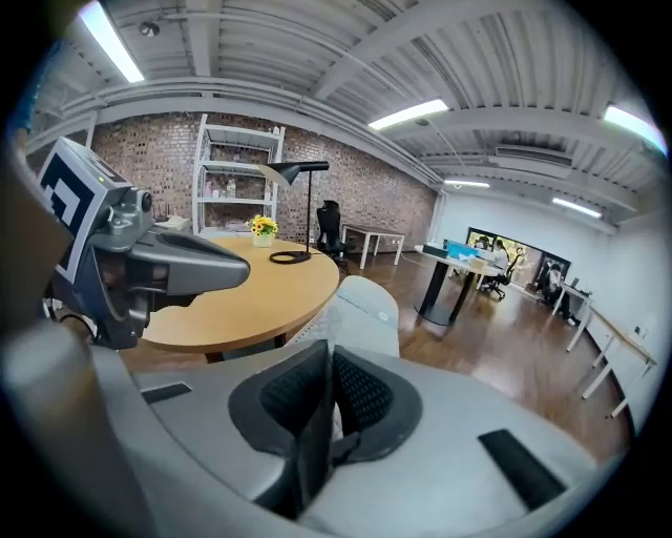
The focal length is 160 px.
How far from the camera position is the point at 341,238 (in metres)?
3.458

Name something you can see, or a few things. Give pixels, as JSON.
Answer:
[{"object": "brick wall", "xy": [177, 158]}]

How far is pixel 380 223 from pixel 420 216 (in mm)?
2087

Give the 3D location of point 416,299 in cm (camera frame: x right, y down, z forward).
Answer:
(123.1, 55.2, 209.7)

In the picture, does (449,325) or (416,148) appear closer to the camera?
(449,325)

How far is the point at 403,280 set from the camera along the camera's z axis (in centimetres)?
277.9

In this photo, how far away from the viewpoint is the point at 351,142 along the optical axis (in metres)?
2.779

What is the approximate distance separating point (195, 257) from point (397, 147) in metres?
3.956

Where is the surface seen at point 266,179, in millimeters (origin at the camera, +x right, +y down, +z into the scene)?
(-1045, -1330, 2279)

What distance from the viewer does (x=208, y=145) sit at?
159.9 cm

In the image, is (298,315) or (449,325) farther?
(449,325)

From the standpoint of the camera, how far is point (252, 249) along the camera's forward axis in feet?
2.725

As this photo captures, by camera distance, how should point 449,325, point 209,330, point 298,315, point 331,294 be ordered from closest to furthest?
point 209,330 → point 298,315 → point 331,294 → point 449,325

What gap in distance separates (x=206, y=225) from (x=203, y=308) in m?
2.462

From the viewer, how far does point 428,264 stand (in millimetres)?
4170

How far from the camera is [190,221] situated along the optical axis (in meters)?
1.886

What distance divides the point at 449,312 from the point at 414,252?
400.0 cm

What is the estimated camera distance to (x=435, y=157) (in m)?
3.126
